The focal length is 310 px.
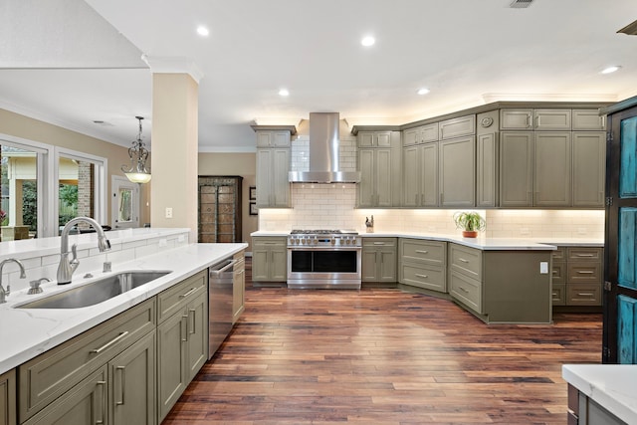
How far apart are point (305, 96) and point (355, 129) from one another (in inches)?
48.5

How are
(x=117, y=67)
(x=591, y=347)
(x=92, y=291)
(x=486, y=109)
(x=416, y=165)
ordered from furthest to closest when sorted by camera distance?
(x=416, y=165) → (x=486, y=109) → (x=117, y=67) → (x=591, y=347) → (x=92, y=291)

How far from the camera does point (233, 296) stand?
3.09m

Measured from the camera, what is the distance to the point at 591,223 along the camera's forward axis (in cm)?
417

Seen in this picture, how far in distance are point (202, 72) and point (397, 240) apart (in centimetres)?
361

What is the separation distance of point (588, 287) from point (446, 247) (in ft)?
5.47

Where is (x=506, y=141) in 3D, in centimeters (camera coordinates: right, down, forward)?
(245, -92, 398)

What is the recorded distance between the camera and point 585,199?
156 inches

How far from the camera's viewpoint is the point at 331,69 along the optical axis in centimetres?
347

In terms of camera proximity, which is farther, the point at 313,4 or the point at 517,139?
the point at 517,139

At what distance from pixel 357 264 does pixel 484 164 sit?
232 centimetres

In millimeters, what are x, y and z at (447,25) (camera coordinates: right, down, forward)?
(1119, -1624, 2648)

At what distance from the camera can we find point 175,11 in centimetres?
244

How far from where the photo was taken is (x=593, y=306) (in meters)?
3.76

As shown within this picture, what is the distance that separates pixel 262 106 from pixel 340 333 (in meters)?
3.50

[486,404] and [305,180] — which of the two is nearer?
[486,404]

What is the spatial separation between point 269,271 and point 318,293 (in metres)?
0.89

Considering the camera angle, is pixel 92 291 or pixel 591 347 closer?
pixel 92 291

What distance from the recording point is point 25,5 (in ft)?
10.7

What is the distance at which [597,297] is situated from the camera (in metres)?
3.72

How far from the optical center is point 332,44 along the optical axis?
2.94 meters

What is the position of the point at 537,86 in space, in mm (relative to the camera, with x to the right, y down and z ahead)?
(2798, -1611, 3891)

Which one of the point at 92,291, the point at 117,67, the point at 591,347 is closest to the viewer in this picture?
the point at 92,291
